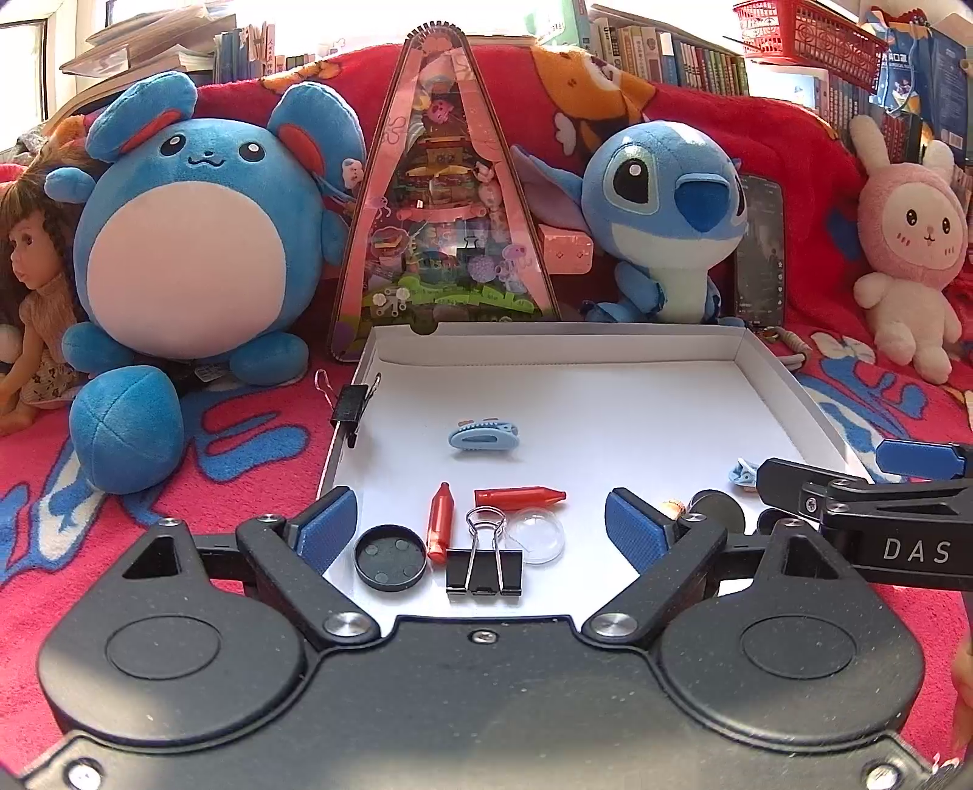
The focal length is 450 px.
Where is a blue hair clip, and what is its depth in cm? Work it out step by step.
Pixel: (478, 434)
Edges: (450, 434), (517, 434)
Apparent span = 517 − 450 = 67 px
True span ≈ 3.8 cm
Depth = focal length × true span ÷ apparent span = 450 × 3.8 ÷ 67 = 25.5 cm
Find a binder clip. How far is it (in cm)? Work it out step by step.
Pixel: (478, 572)
Edges: (448, 550), (522, 552)
Apparent span = √((522 − 448)² + (552 − 550)²) = 74 px
True span ≈ 3.2 cm
Depth = focal length × true span ÷ apparent span = 450 × 3.2 ÷ 74 = 19.5 cm
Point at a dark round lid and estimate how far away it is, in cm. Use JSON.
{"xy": [390, 552], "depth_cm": 19.9}
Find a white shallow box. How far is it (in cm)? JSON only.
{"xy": [650, 409], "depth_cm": 29.6}
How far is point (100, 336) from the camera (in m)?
0.239
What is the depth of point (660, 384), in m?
0.319
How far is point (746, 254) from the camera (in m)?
0.396
